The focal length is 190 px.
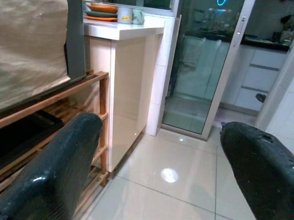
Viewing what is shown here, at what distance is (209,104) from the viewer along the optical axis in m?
1.334

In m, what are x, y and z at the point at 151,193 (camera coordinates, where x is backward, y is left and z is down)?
(-0.980, -0.024, 0.451)

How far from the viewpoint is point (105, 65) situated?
721mm

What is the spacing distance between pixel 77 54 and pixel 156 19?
0.678 metres

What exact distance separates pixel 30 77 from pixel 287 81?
3.860 feet

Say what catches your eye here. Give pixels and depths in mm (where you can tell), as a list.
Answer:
- white counter (121, 32)
- orange dish (101, 7): 944 mm

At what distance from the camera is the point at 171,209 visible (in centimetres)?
92.0

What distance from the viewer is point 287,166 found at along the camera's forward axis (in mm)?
62

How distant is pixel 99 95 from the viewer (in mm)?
760

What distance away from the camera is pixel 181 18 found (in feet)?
3.767

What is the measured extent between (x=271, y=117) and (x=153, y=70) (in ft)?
2.446

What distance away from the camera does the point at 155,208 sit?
91.5cm

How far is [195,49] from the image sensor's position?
1220 mm

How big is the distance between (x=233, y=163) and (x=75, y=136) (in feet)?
0.241

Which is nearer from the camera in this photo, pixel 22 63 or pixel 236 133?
pixel 236 133

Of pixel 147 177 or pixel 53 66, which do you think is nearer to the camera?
pixel 53 66

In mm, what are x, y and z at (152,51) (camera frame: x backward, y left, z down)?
(-1051, -28, -315)

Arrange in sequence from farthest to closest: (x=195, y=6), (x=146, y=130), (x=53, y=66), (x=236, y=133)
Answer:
(x=146, y=130) > (x=195, y=6) > (x=53, y=66) > (x=236, y=133)
